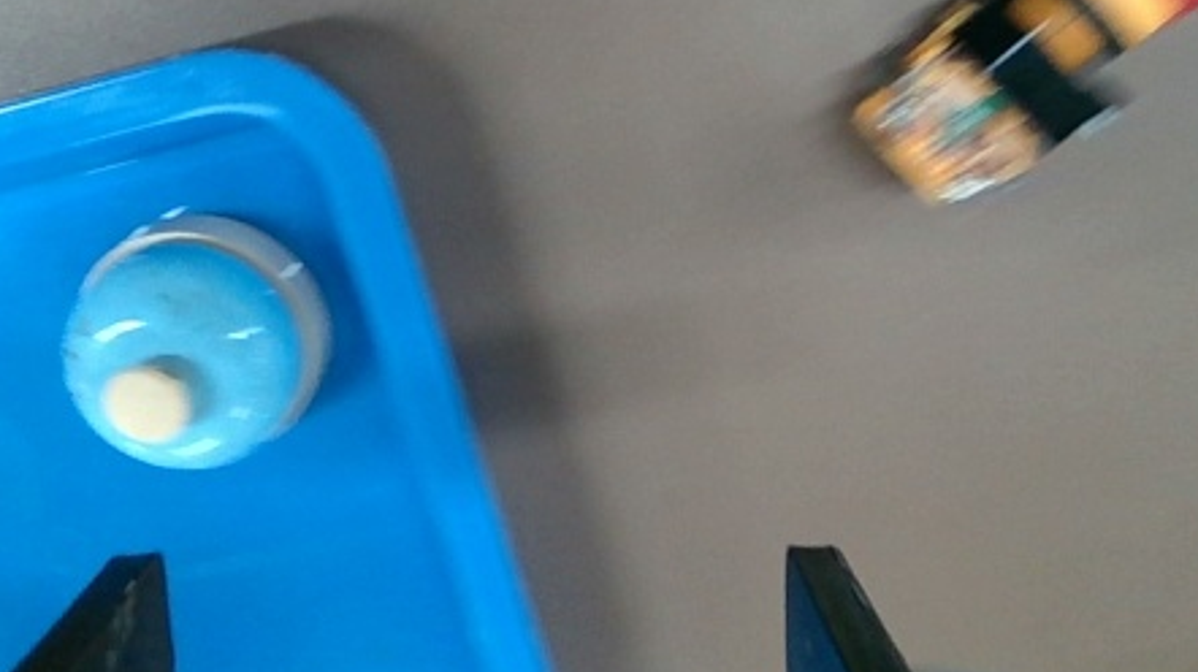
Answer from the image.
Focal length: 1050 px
Horizontal move in the image needed to bring the orange-and-red push button to the bell: left.
the on-screen vertical direction for getting the orange-and-red push button to the bell is down
